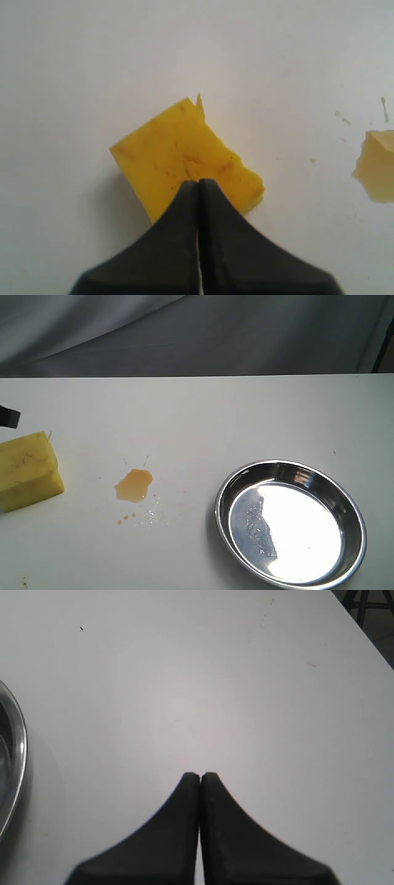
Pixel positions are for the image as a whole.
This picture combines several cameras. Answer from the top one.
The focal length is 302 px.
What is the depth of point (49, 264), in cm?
33.6
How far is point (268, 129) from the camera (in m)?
0.34
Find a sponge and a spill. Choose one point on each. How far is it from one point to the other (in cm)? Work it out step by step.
Sponge: at (178, 153), depth: about 28.4 cm
Spill: at (377, 166), depth: about 31.0 cm
Difference in the image plane: about 20.1 cm
Depth difference = 31.0 - 28.4 = 2.6 cm
Distance = sqrt(difference in the image plane^2 + depth difference^2) = sqrt(20.1^2 + 2.6^2) = 20.3 cm
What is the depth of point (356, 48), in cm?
36.2
